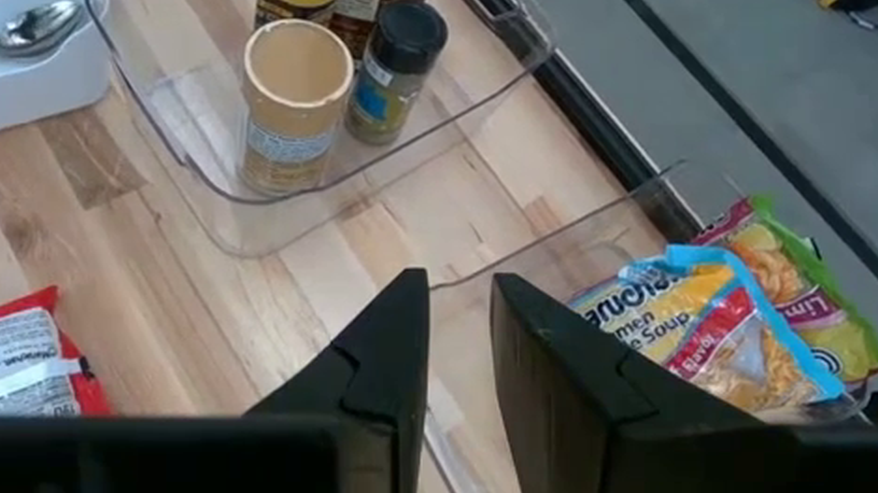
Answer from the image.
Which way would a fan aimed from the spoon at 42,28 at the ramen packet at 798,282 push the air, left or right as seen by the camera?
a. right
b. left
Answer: a.
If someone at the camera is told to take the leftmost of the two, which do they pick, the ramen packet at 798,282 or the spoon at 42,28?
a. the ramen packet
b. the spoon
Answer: b.
